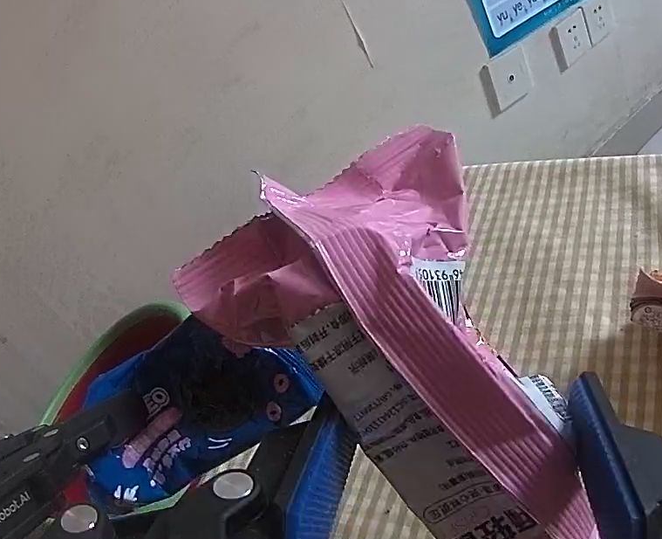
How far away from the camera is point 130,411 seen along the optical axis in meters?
0.213

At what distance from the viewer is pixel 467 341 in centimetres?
9.7

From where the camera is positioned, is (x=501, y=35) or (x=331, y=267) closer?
(x=331, y=267)

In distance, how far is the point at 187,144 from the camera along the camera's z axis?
24.04 inches

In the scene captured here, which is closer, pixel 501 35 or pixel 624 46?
pixel 501 35

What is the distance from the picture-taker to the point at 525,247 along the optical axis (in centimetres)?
36.9

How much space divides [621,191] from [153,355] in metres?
0.339

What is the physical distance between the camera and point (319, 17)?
622 millimetres

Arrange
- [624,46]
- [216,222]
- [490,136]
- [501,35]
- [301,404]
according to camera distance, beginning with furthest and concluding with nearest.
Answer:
[624,46] → [490,136] → [501,35] → [216,222] → [301,404]

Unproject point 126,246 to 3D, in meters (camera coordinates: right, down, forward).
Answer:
(-0.251, -0.025, 0.621)

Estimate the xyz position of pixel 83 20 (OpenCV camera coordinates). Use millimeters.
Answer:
(-286, -258, 496)

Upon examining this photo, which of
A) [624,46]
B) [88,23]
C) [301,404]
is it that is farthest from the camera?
[624,46]

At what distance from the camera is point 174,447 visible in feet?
0.704

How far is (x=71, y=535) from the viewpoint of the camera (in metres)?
0.070

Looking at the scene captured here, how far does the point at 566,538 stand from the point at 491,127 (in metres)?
0.803

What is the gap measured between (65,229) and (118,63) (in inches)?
7.63

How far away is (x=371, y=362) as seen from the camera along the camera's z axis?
0.101m

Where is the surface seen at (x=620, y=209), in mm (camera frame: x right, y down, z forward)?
(210, -44, 350)

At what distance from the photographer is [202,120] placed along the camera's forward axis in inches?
23.94

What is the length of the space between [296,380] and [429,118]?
0.627 meters

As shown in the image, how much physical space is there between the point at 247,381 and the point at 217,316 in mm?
102

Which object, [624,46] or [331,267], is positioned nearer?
[331,267]

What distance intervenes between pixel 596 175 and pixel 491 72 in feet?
1.492
